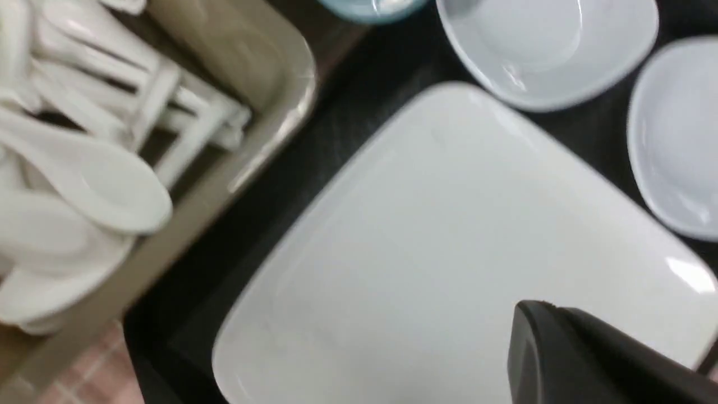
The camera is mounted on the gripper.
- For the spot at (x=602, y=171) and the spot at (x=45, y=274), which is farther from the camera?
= spot at (x=602, y=171)
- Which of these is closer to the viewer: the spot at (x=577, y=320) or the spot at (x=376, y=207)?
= spot at (x=577, y=320)
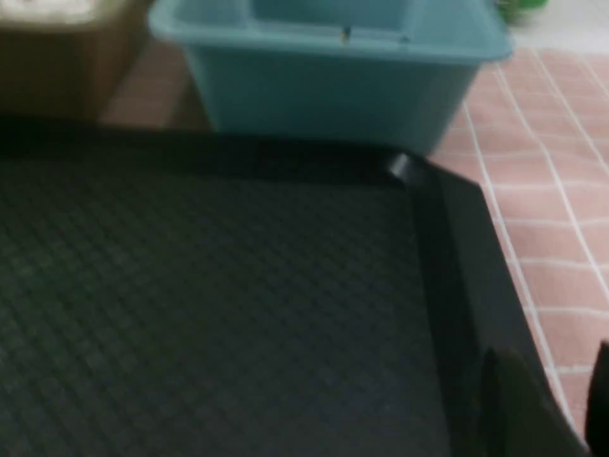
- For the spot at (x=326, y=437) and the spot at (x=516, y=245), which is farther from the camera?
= spot at (x=516, y=245)
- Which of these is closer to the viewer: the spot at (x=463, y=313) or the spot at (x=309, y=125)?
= spot at (x=463, y=313)
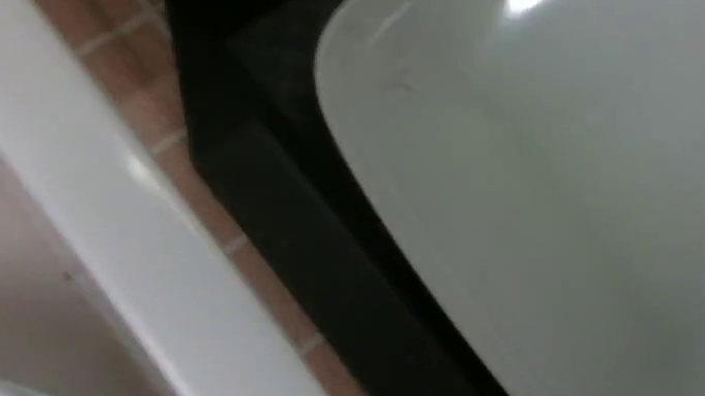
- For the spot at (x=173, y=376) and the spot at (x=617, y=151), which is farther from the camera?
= spot at (x=617, y=151)
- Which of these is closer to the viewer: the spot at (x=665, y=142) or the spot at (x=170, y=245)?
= spot at (x=170, y=245)
